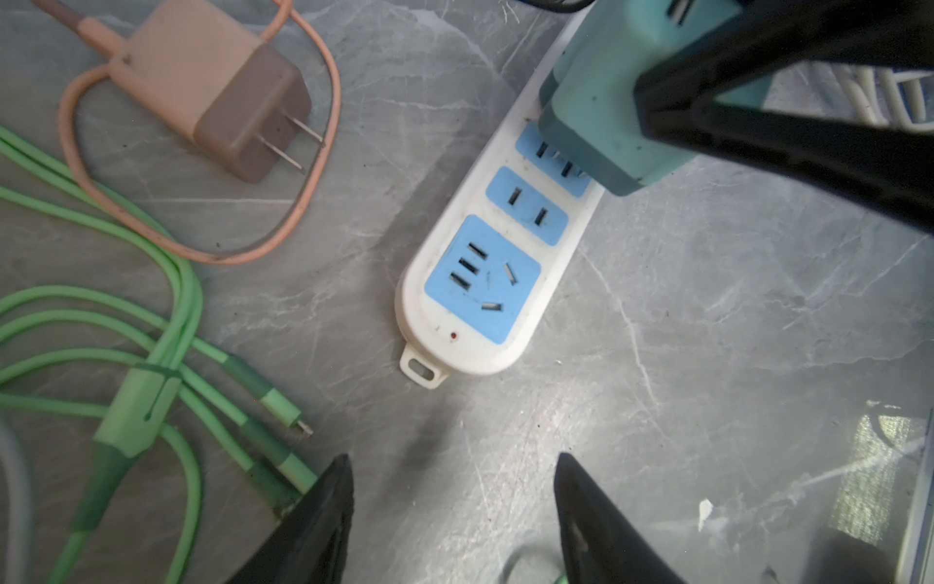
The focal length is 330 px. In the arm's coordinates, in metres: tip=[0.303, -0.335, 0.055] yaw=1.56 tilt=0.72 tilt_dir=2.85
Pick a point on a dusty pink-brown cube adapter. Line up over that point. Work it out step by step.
Dusty pink-brown cube adapter: at (216, 97)
Where the gripper would land: (435, 440)
Error right in the picture ≈ -0.079 m
Error up in the picture ≈ 0.109 m
Picture right, in the arm's axes = (cos(yaw), sin(yaw)) = (cos(1.56), sin(1.56)) = (0.011, 1.000)
Picture up, in the arm's axes = (-sin(yaw), cos(yaw)) = (-1.000, 0.011)
Move = error right × picture right + error up × picture up = -0.079 × (0.011, 1.000) + 0.109 × (-1.000, 0.011) = (-0.110, -0.078) m
Target = tip + move = (0.303, -0.335) + (-0.110, -0.078) = (0.193, -0.413) m
Distance to move = √((-0.110)² + (-0.078)²) = 0.135 m
Already lined up (within 0.02 m)? 0.135 ≥ 0.02, so no
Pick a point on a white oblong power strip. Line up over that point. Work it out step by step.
White oblong power strip: at (469, 356)
Where the gripper would land: (435, 440)
Error right in the picture ≈ 0.007 m
Error up in the picture ≈ 0.031 m
Picture right, in the arm's axes = (cos(yaw), sin(yaw)) = (cos(1.56), sin(1.56)) = (0.011, 1.000)
Picture up, in the arm's axes = (-sin(yaw), cos(yaw)) = (-1.000, 0.011)
Move = error right × picture right + error up × picture up = 0.007 × (0.011, 1.000) + 0.031 × (-1.000, 0.011) = (-0.031, 0.007) m
Target = tip + move = (0.303, -0.335) + (-0.031, 0.007) = (0.272, -0.328) m
Distance to move = √((-0.031)² + 0.007²) = 0.032 m
Already lined up (within 0.02 m)? 0.032 ≥ 0.02, so no
